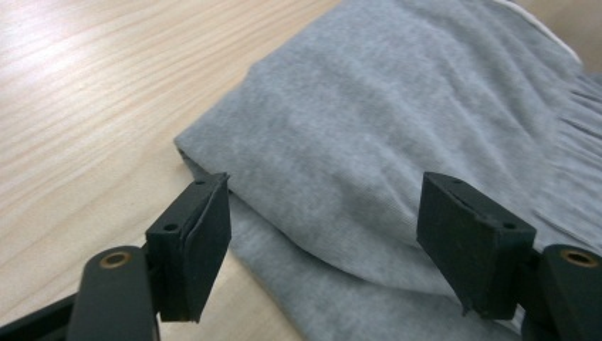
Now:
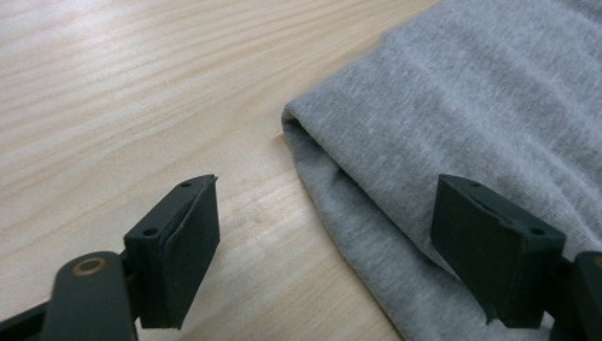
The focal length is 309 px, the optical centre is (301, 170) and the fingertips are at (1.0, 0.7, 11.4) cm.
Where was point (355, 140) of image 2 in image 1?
[226, 160]
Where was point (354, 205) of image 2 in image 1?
[243, 212]
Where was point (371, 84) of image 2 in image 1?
[235, 113]
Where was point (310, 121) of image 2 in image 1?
[191, 150]
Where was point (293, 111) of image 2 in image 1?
[178, 144]
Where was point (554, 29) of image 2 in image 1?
[398, 38]
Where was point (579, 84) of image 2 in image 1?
[415, 83]
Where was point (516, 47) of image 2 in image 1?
[362, 60]
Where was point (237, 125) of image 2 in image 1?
[145, 160]
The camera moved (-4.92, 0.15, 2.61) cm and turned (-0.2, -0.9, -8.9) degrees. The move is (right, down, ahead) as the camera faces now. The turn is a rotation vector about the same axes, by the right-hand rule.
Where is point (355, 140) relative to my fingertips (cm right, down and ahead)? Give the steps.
In image 1: (226, 160)
Lens distortion: small
Corrected for the turn = (226, 160) rotated by (0.2, 0.9, 8.9) degrees = (234, 148)
Shift in x = 234 - 355 = -121 px
Pixels from centre = 234 - 301 = -67 px
Depth = (focal length * move right - pixels from centre * move ahead) / shift = (309 * (-4.92) - (-67) * 2.61) / (-121) = (-1520.28 - (-174.87)) / (-121) = -1345.41 / (-121) = 11.1 cm
Right of the camera = (x - centre x) * depth / focal length = (355 - 301) * 11.1 / 309 = 1.9 cm
Down from the camera = (y - centre y) * depth / focal length = (140 - 170) * 11.1 / 309 = -1.1 cm
From the fingertips = (right, down, depth) - fingertips = (1.9, -1.1, 11.1) - (1.0, 0.7, 11.4) = (0.9, -1.8, -0.3) cm
Between the fingers? no
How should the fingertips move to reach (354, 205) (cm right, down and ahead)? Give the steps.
In image 1: (243, 212)
Lens distortion: small
Corrected for the turn = (243, 212) rotated by (0.2, 0.9, 8.9) degrees = (242, 202)
Shift in x = 242 - 354 = -112 px
Pixels from centre = 242 - 301 = -59 px
Depth = (focal length * move right - pixels from centre * move ahead) / shift = (309 * (-4.92) - (-59) * 2.61) / (-112) = (-1520.28 - (-153.99)) / (-112) = -1366.29 / (-112) = 12.2 cm
Right of the camera = (x - centre x) * depth / focal length = (354 - 301) * 12.2 / 309 = 2.1 cm
Down from the camera = (y - centre y) * depth / focal length = (205 - 170) * 12.2 / 309 = 1.4 cm
From the fingertips = (right, down, depth) - fingertips = (2.1, 1.4, 12.2) - (1.0, 0.7, 11.4) = (1.1, 0.7, 0.8) cm
Between the fingers? maybe
